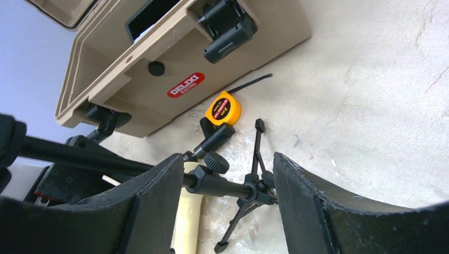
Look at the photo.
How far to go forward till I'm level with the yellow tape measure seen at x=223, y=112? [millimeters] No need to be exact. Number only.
199
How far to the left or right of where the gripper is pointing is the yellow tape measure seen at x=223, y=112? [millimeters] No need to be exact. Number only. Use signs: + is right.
-6
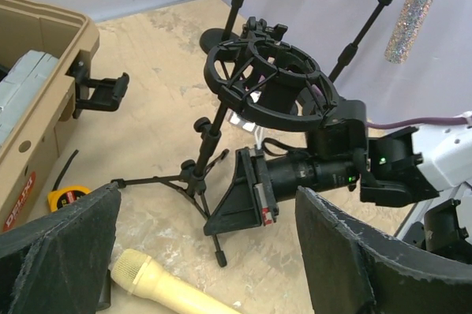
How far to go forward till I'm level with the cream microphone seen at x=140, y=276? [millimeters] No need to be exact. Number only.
58
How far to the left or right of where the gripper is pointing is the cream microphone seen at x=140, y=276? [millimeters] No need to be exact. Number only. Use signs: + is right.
-89
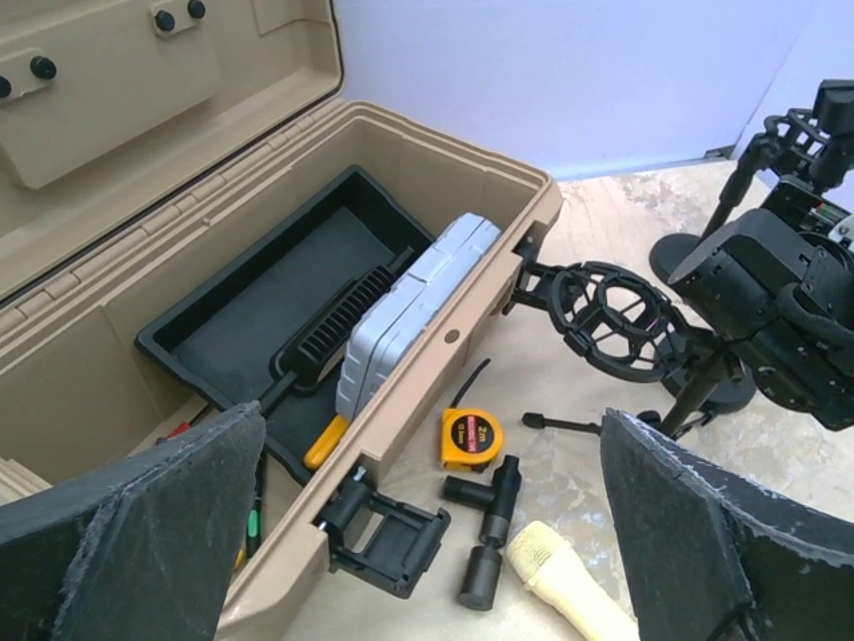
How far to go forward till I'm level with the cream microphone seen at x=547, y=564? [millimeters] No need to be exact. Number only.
71
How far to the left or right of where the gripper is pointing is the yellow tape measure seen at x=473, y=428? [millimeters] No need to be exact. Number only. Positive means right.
+17
